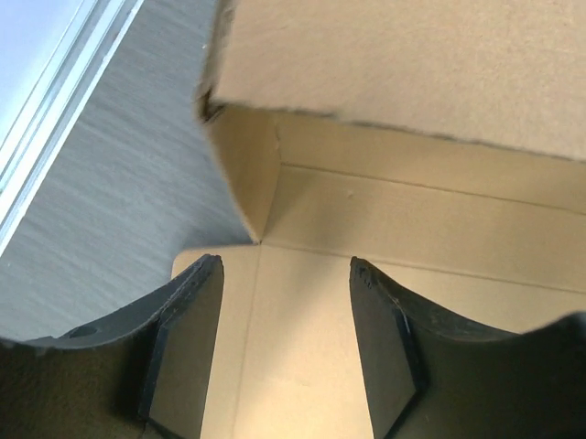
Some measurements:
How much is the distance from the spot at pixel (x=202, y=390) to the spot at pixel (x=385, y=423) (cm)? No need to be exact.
6 centimetres
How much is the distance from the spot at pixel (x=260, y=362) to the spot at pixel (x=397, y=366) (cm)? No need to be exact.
20 centimetres
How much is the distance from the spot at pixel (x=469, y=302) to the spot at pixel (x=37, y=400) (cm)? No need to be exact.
28 centimetres
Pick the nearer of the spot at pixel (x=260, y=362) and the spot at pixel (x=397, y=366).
the spot at pixel (x=397, y=366)
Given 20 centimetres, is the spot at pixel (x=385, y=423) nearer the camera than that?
yep
